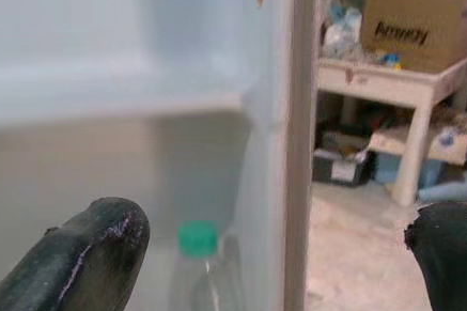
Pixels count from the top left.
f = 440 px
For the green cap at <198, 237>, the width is 3.1 cm.
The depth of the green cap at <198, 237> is 33.6 cm.
